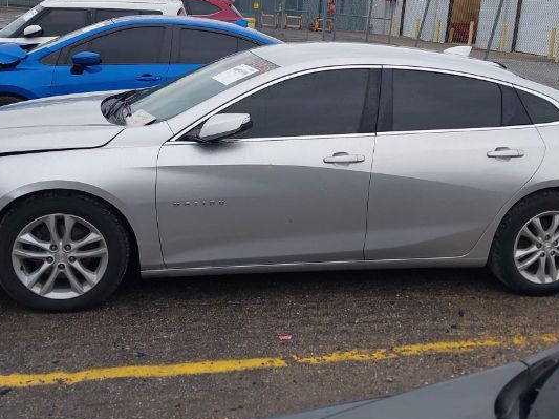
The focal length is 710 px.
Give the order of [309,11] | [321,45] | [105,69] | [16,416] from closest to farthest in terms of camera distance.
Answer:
[16,416]
[321,45]
[105,69]
[309,11]

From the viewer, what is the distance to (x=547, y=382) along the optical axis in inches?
74.5

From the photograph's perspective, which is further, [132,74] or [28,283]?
[132,74]

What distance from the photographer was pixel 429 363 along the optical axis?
12.6 ft

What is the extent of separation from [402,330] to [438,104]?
1.42 meters

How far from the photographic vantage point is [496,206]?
173 inches

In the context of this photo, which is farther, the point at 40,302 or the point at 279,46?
the point at 279,46

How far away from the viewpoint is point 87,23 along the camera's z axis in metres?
10.4

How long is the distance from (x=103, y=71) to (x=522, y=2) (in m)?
22.8

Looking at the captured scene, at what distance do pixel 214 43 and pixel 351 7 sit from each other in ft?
64.5

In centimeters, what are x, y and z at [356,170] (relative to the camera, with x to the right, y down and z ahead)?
(45, -23, 420)

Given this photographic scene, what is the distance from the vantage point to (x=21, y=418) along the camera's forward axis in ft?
10.8

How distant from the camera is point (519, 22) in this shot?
26.9 meters

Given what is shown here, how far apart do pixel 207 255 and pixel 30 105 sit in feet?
5.90

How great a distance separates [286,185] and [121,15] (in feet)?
23.5

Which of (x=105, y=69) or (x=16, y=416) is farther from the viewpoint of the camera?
(x=105, y=69)

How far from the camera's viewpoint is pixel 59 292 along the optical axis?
13.7ft

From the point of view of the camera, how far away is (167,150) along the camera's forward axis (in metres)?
4.09

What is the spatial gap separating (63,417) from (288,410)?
1017 millimetres

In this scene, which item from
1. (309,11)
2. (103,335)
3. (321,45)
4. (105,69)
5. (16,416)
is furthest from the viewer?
(309,11)

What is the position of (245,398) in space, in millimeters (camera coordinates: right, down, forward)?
(-157, 895, 3469)

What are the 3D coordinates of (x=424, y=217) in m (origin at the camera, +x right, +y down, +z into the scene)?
(0.89, 0.05, 4.35)

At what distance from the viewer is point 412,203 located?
4.30 m
